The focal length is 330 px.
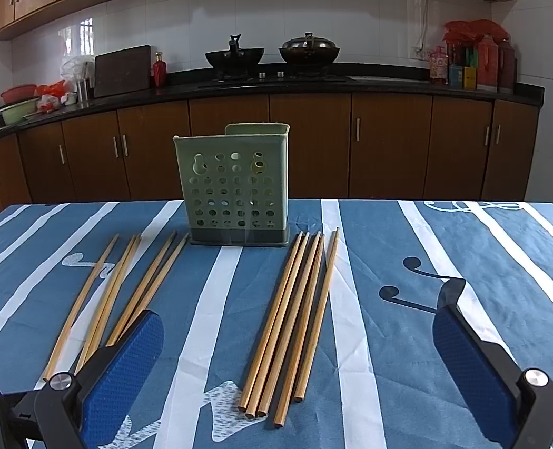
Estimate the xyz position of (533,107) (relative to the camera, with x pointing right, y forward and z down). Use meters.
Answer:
(1.439, 1.323, -0.665)

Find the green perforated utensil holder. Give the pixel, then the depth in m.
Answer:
(231, 187), 0.377 m

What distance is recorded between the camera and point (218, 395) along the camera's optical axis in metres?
0.219

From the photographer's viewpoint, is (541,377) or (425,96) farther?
(425,96)

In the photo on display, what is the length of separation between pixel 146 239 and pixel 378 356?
34.0 cm

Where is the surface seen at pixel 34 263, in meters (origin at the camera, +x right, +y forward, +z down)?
(-0.355, 0.376, 0.058)

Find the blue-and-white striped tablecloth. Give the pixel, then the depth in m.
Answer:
(484, 297), 0.290 m

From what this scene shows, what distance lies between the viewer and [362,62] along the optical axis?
1.793 meters

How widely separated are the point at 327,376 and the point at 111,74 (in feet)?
7.145

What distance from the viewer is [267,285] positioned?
0.340 meters

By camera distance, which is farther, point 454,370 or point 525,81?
point 525,81

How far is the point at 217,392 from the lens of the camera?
22.1 centimetres

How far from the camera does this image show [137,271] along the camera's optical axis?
1.199ft

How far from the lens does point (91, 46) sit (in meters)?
1.722

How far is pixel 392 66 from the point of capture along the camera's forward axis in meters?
1.787

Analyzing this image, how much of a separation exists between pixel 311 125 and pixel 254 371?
1346 millimetres

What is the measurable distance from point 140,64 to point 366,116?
141.5 centimetres

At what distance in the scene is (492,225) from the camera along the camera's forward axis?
0.432 meters

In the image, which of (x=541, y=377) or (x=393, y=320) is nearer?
(x=541, y=377)
